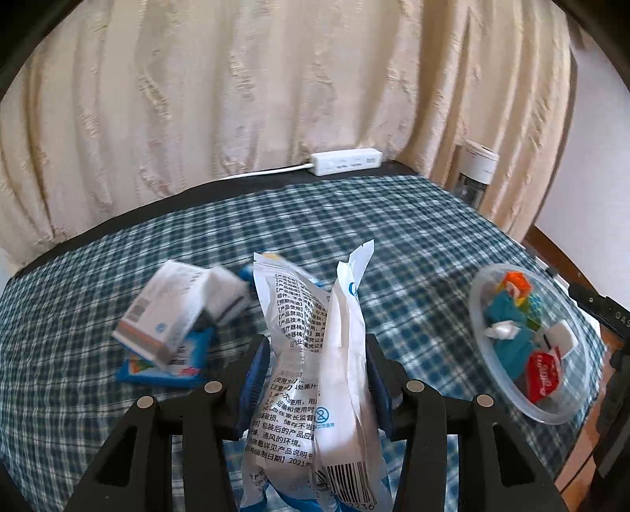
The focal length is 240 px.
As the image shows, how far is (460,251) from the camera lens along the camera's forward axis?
325 millimetres

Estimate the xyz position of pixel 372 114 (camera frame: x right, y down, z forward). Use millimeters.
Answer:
(125, -368, 452)

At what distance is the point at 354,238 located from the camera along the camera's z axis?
334mm

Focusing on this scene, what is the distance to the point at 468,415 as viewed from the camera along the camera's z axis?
61mm

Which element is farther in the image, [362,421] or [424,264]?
[424,264]

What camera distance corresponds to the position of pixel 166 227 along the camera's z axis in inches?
13.45

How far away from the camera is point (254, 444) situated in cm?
6.5

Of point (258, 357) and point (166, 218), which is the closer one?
point (258, 357)

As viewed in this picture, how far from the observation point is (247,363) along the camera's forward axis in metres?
0.085

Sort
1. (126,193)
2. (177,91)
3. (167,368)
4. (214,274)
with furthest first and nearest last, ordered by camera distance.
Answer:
1. (126,193)
2. (177,91)
3. (214,274)
4. (167,368)

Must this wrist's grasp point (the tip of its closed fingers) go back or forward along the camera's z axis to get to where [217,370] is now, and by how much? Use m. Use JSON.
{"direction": "forward", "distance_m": 0.061}

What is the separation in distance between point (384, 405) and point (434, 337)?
7.23 inches

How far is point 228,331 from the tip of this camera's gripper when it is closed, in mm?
126

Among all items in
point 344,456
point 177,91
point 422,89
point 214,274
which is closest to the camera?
point 344,456

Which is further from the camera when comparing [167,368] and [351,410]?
[167,368]

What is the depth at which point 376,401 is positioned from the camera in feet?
0.255

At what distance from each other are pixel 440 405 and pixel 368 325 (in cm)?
17.1

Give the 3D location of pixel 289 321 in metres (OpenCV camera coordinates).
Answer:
(-0.011, 0.018, 0.095)

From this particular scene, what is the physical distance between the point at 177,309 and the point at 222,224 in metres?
0.201

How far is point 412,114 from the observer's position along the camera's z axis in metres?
0.481

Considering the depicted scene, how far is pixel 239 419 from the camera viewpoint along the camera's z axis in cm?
6.4

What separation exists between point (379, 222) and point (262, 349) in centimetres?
31.8

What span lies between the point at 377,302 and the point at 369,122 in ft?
1.450

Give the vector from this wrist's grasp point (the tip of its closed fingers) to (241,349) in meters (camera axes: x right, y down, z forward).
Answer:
(-0.069, 0.031, 0.078)

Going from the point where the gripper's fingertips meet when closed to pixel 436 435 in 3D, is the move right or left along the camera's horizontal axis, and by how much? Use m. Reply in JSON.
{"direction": "right", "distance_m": 0.034}

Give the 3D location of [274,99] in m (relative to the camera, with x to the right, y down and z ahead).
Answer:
(-0.080, -0.336, 0.366)

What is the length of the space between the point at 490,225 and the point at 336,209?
0.323 metres
